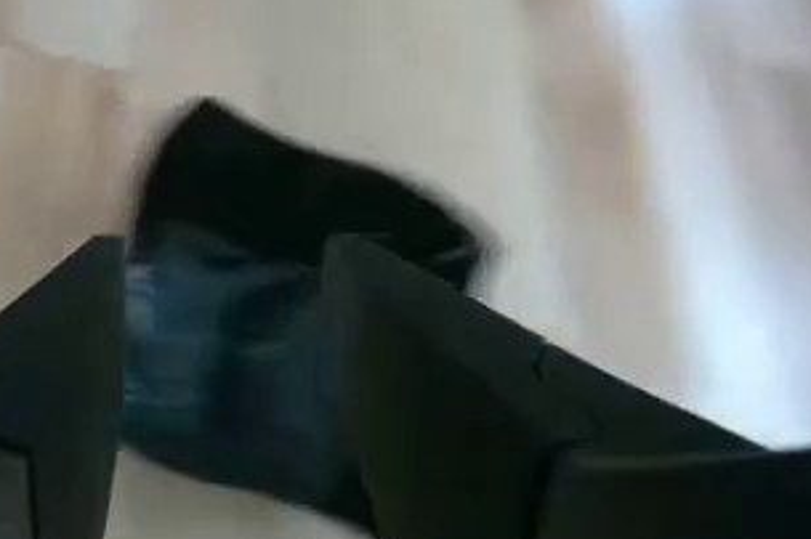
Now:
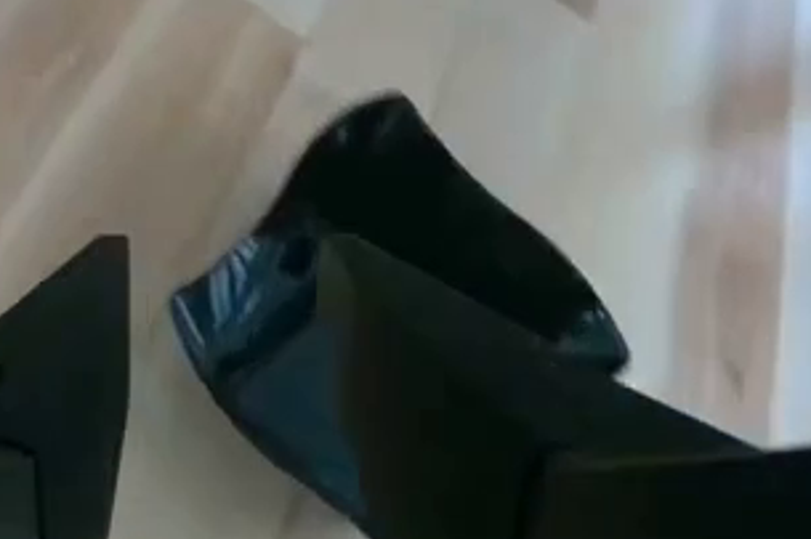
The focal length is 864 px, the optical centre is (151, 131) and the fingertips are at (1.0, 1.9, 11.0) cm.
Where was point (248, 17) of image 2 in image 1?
[65, 70]
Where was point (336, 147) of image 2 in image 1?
[175, 160]
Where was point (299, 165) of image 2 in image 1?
[147, 187]
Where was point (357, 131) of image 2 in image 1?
[189, 141]
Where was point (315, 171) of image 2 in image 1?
[162, 187]
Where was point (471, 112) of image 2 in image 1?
[303, 67]
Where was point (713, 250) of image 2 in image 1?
[569, 100]
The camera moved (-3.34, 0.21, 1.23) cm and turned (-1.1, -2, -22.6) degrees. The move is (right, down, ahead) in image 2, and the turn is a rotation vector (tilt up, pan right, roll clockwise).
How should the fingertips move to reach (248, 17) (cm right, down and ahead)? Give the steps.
Same point in image 1: (65, 70)
Lens distortion: small
With the camera's turn undone = (65, 70) rotated by (1.1, 2, 22.6) degrees = (128, 31)
Shift in x = 128 - 248 = -120 px
Pixels from centre = 128 - 151 = -23 px
Depth = (focal length · move right - pixels from centre · move ahead) / shift = (864 · (-3.34) - (-23) · 1.23) / (-120) = (-2885.76 - (-28.29)) / (-120) = -2857.47 / (-120) = 23.8 cm
Right of the camera = (x - centre x) · depth / focal length = (248 - 151) · 23.8 / 864 = 2.7 cm
Down from the camera = (y - centre y) · depth / focal length = (17 - 131) · 23.8 / 864 = -3.1 cm
Offset = (right, down, depth) - fingertips = (2.7, -3.1, 23.8) - (1.0, 1.9, 11.0) = (1.7, -5.0, 12.8) cm
Between the fingers? no
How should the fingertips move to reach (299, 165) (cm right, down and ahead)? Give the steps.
Same point in image 1: (147, 187)
Lens distortion: small
With the camera's turn undone = (147, 187) rotated by (1.1, 2, 22.6) degrees = (158, 171)
Shift in x = 158 - 299 = -141 px
Pixels from centre = 158 - 151 = 7 px
Depth = (focal length · move right - pixels from centre · move ahead) / shift = (864 · (-3.34) - 7 · 1.23) / (-141) = (-2885.76 - 8.61) / (-141) = -2894.37 / (-141) = 20.5 cm
Right of the camera = (x - centre x) · depth / focal length = (299 - 151) · 20.5 / 864 = 3.5 cm
Down from the camera = (y - centre y) · depth / focal length = (165 - 131) · 20.5 / 864 = 0.8 cm
Offset = (right, down, depth) - fingertips = (3.5, 0.8, 20.5) - (1.0, 1.9, 11.0) = (2.5, -1.1, 9.5) cm
Between the fingers? no
